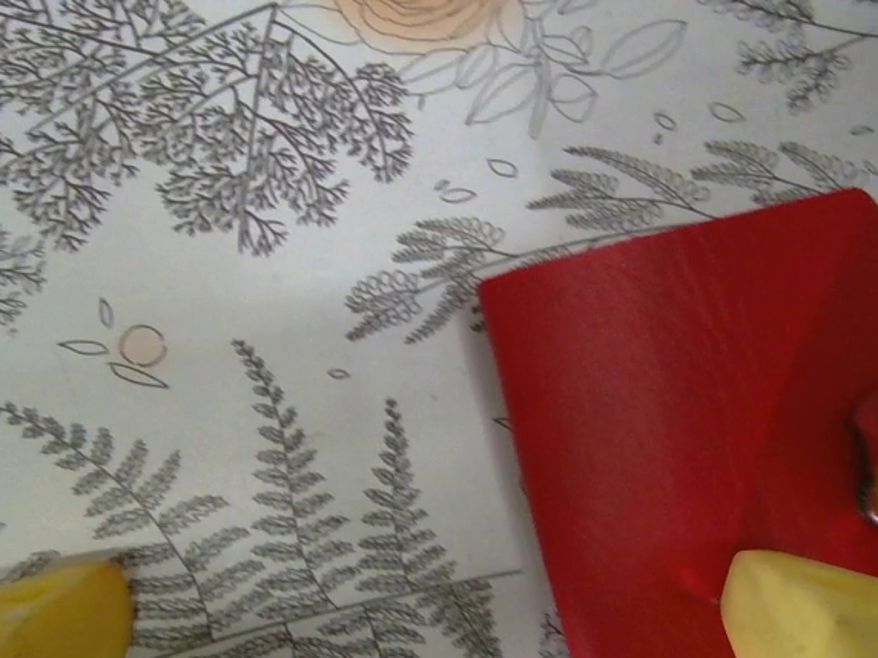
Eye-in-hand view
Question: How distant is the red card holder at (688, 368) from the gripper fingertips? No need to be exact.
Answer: The red card holder at (688, 368) is located 2 in from the end effector's fingertips.

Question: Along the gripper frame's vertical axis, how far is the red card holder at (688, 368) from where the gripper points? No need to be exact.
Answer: In the tool frame, the vertical correction needed to align with the red card holder at (688, 368) is 1 in up.

